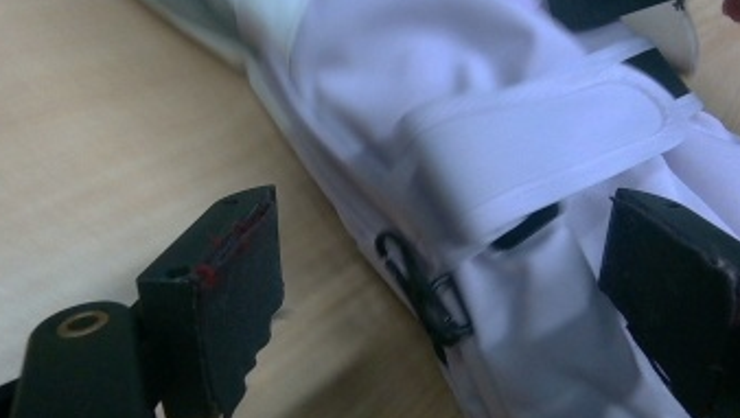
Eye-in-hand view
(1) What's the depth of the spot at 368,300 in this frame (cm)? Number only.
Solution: 13.8
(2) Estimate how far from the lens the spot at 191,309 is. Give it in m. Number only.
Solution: 0.066
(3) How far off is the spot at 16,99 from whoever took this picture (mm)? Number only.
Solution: 143
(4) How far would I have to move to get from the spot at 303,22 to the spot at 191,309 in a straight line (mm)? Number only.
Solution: 102
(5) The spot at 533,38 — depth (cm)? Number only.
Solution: 11.2
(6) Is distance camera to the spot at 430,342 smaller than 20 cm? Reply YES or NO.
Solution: YES.
